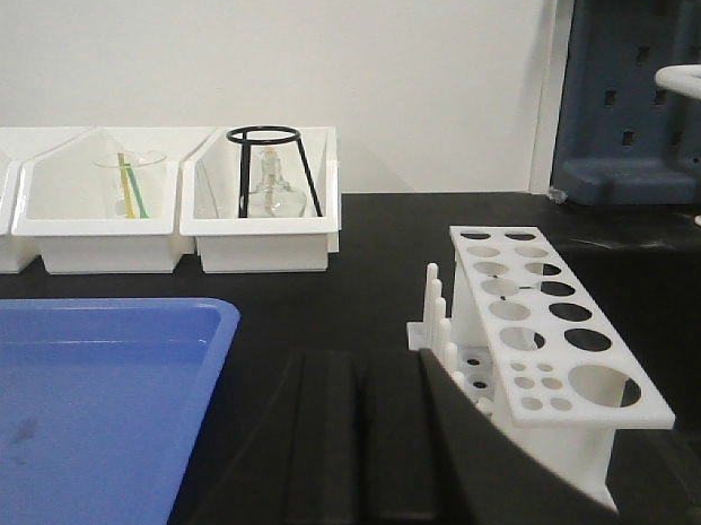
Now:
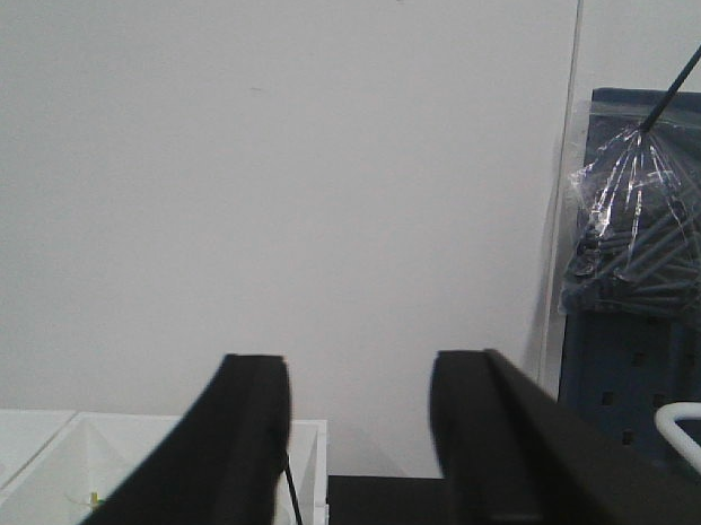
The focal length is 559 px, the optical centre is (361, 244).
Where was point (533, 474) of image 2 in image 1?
on the gripper
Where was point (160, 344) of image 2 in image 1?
[166, 64]
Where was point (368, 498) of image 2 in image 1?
[377, 203]
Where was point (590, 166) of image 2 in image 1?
out of view
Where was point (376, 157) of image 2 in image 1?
out of view
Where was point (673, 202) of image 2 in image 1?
out of view
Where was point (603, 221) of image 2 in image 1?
out of view
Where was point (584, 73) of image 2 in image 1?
out of view
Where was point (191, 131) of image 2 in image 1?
out of view
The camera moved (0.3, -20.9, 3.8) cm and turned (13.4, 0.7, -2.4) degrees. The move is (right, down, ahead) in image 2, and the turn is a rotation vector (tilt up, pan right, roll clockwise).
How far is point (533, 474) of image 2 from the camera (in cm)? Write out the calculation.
In image 1: it moves with the camera, so can't triangulate
Estimated depth: about 7.9 cm
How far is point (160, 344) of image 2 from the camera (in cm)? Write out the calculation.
In image 1: (166, 64)
Lens distortion: small
Corrected for the turn = (166, 64) rotated by (-13.4, -0.7, 2.4) degrees = (172, 192)
Parallax in y = 192 - 344 = -152 px
Pixels from centre = 192 - 244 = -52 px
Depth = (focal length * move down - pixels from centre * move ahead) / parallax = (559 * (-20.9) - (-52) * 3.8) / (-152) = (-11683.1 - (-197.6)) / (-152) = -11485.5 / (-152) = 75.6 cm
